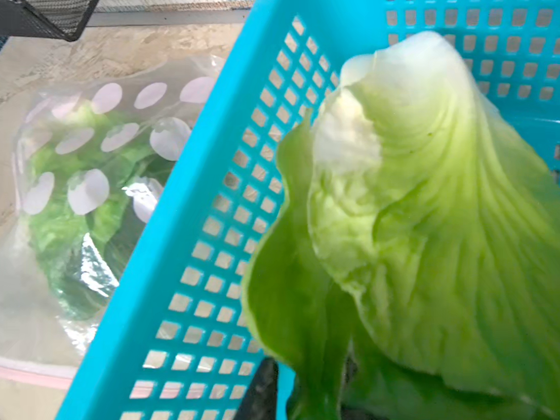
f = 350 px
(1) Keeping the camera still, which direction would the green leaf at (419, 138) have to move to be centred left-to-right in the image? Answer left or right.
Solution: left
(2) What's the vertical direction in the image for the gripper to retreat from the green leaf at (419, 138)?
Solution: down
